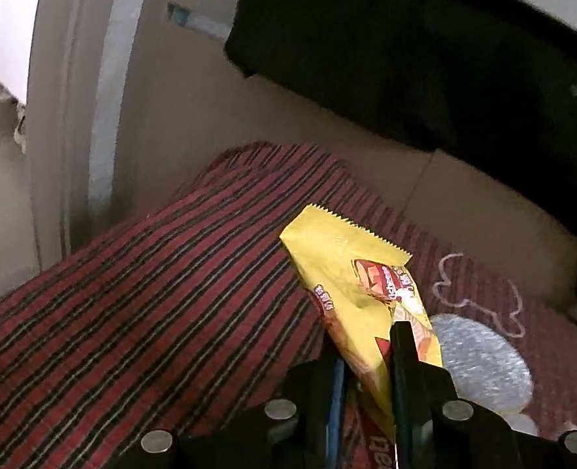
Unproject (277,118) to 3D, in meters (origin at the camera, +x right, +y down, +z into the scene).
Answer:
(-0.017, -0.144, 0.488)

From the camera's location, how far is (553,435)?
0.241 metres

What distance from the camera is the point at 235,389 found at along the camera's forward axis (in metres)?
0.226

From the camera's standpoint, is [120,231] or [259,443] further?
[120,231]

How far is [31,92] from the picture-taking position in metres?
0.553

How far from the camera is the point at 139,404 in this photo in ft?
0.651

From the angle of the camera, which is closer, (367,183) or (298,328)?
(298,328)

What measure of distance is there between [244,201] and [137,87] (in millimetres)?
363

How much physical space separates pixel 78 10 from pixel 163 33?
14.2 centimetres

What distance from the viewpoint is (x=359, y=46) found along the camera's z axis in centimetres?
37.4

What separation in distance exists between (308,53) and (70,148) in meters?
0.423

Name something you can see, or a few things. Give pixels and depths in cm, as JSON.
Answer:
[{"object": "yellow snack wrapper", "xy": [359, 294], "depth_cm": 11.2}]

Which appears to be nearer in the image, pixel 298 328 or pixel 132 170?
pixel 298 328

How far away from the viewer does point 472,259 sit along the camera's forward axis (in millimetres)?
425

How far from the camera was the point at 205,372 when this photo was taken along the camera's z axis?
229 mm

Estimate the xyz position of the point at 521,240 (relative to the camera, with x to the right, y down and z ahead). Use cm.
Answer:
(25.7, 0.8, 39.5)

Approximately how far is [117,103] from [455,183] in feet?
1.777

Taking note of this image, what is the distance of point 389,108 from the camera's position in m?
0.392
